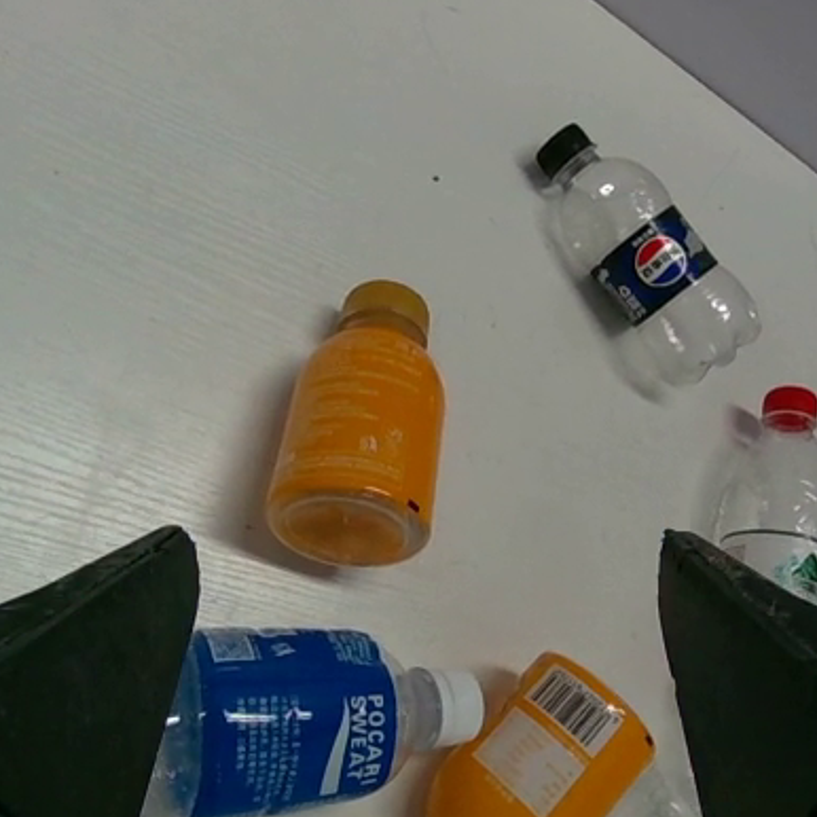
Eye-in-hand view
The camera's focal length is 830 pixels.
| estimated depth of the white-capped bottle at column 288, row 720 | 10.7 inches. |
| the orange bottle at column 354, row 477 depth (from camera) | 11.6 inches. |
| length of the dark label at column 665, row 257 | 2.1 inches. |
